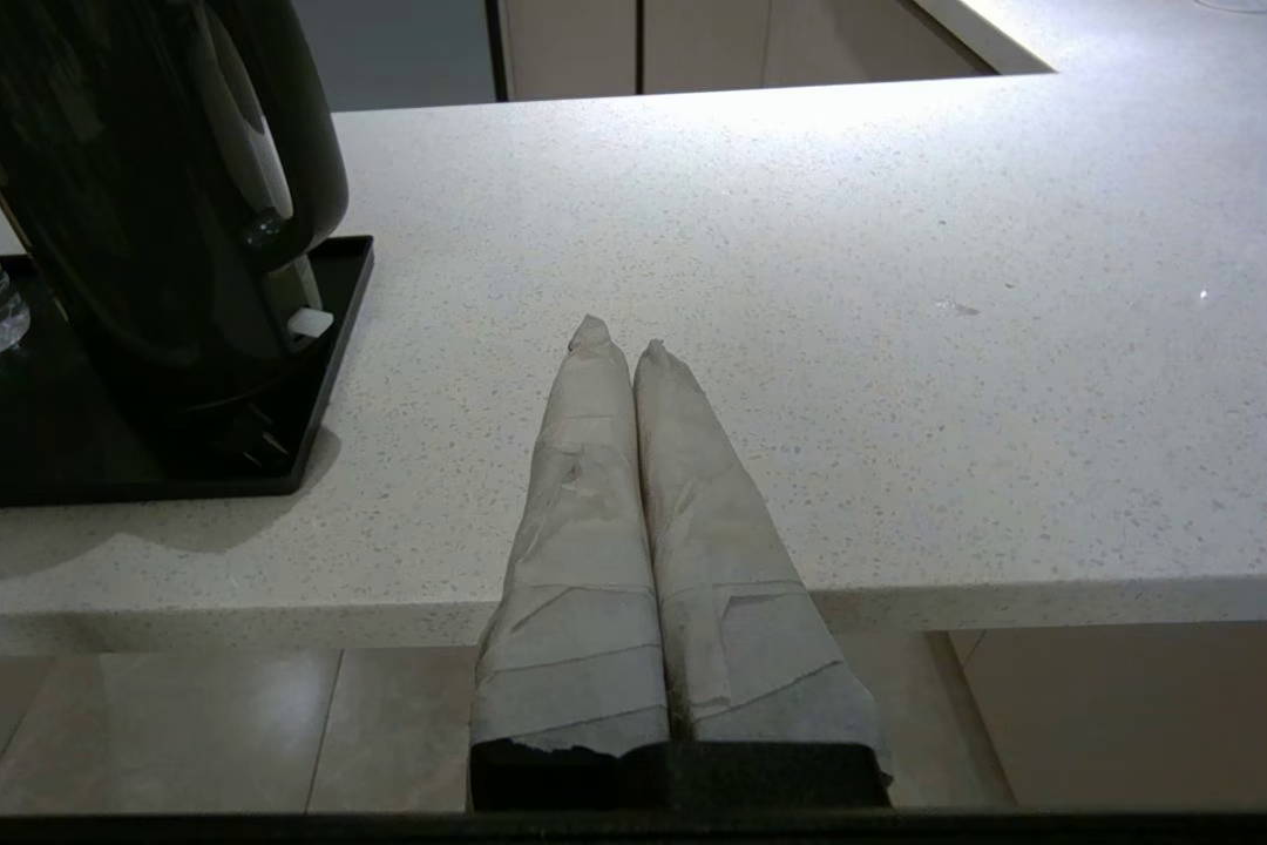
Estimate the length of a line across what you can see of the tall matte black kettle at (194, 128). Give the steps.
Physical size ≈ 15.5 cm
Opposite edges: (17, 226), (312, 65)
Apparent size = √((312 − 17)² + (226 − 65)²) = 336 px
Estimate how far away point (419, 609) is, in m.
0.340
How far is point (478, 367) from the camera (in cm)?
44.3
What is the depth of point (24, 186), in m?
0.330
